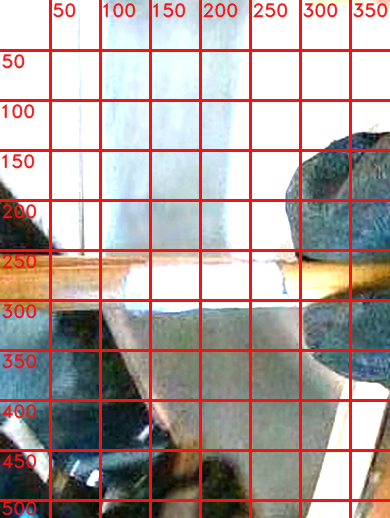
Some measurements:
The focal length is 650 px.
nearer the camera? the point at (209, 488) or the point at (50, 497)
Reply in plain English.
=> Looking at the point at (209, 488) and the point at (50, 497), what sits nearer the lens is the point at (50, 497).
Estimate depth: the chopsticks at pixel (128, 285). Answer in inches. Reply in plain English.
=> Measured from the camera, the chopsticks at pixel (128, 285) is 3.8 inches away.
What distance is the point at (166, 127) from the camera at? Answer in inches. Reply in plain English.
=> The camera sees the point at (166, 127) at a depth of 22.3 inches.
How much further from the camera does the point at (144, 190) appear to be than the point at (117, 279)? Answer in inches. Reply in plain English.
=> The range offset of the point at (144, 190) beyond the point at (117, 279) is 19.3 inches.
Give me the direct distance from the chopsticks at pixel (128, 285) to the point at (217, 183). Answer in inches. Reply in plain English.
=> A string stretched from the chopsticks at pixel (128, 285) to the point at (217, 183) would measure 20.1 inches.
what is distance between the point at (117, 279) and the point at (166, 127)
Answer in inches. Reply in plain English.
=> The distance of the point at (117, 279) from the point at (166, 127) is about 19.0 inches.
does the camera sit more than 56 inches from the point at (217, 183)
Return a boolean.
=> false
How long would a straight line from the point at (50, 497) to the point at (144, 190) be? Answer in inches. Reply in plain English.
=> The distance of the point at (50, 497) from the point at (144, 190) is about 19.7 inches.
